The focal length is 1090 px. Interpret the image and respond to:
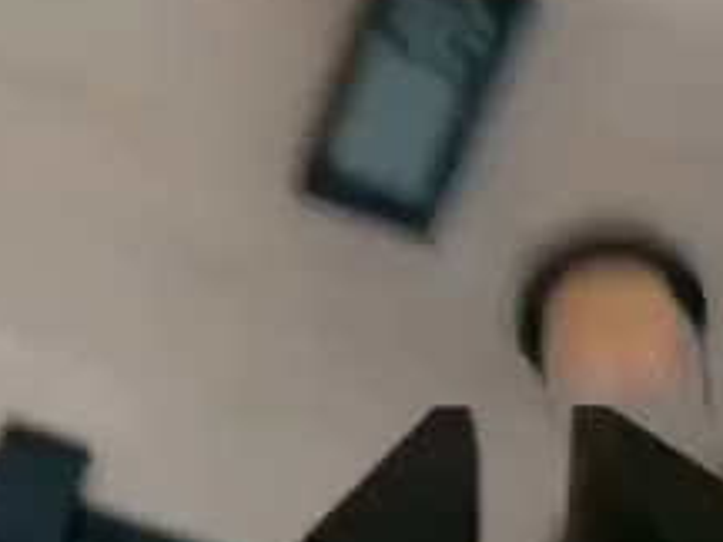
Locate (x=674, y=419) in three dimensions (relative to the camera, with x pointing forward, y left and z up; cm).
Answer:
(23.9, -7.0, -3.3)

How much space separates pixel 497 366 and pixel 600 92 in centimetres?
7.9

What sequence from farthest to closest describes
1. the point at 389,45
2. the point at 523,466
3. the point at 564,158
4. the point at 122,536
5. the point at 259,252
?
1. the point at 122,536
2. the point at 523,466
3. the point at 259,252
4. the point at 564,158
5. the point at 389,45

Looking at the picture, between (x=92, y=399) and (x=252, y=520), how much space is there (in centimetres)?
5.8

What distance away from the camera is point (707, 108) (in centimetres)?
24.6

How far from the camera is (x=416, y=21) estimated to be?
0.758ft

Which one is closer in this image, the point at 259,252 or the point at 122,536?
the point at 259,252

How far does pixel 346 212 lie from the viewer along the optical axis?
10.56 inches

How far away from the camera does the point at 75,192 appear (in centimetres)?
27.3

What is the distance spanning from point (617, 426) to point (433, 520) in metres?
0.03

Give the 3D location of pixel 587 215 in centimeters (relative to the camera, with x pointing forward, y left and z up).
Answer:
(26.1, -5.5, 1.3)

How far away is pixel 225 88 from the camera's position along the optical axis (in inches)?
10.08

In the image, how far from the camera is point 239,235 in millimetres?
274

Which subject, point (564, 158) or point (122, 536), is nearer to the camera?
point (564, 158)

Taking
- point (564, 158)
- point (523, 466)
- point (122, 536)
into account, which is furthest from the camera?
point (122, 536)

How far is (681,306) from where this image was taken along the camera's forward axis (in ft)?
0.86

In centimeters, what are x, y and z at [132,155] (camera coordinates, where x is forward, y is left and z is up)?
(26.7, 5.5, 2.8)

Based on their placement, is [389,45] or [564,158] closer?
[389,45]

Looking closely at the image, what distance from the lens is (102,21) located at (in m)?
0.25

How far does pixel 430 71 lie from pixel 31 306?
0.13 m

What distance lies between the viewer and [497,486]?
30.3 cm

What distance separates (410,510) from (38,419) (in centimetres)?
24.8

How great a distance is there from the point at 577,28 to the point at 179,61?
3.62 inches
